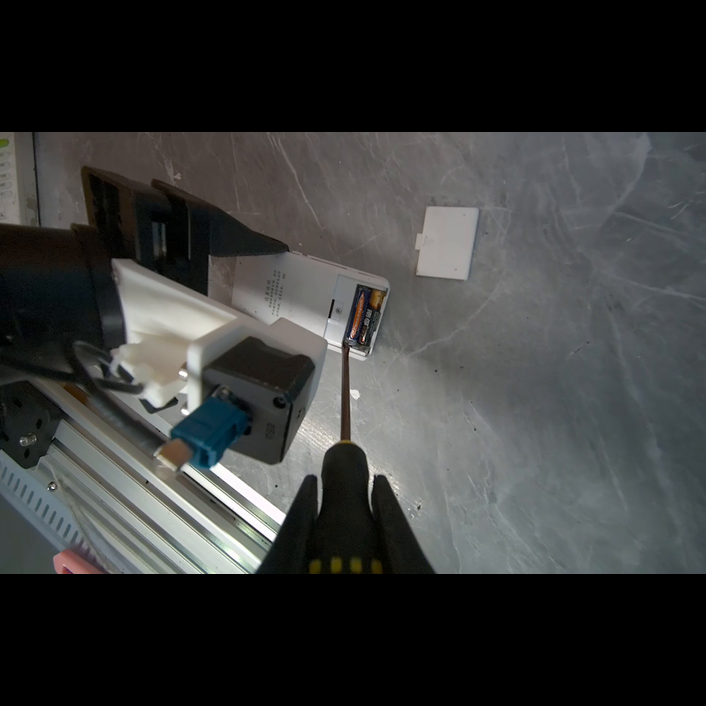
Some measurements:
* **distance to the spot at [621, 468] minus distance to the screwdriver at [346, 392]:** 0.03 m
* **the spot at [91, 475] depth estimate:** 0.26 m
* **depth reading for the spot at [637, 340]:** 0.17 m
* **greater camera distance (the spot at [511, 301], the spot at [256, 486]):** the spot at [256, 486]
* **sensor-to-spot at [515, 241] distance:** 0.19 m
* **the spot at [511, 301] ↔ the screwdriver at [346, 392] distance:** 0.14 m
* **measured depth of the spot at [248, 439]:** 0.08 m
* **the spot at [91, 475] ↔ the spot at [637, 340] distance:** 0.50 m
